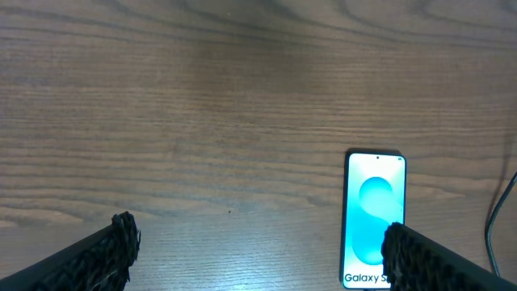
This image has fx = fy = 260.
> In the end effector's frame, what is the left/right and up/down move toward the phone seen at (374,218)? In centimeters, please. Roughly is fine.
Right by 13 centimeters, down by 14 centimeters
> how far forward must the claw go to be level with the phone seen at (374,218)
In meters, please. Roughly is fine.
0.17 meters
